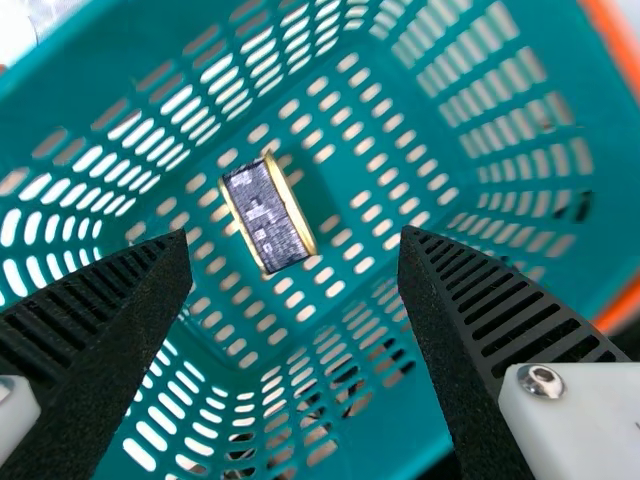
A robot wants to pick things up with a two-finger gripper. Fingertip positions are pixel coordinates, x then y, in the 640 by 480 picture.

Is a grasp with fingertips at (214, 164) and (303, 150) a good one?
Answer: No

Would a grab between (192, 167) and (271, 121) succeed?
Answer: No

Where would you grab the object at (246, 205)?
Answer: [[231, 232], [305, 197]]

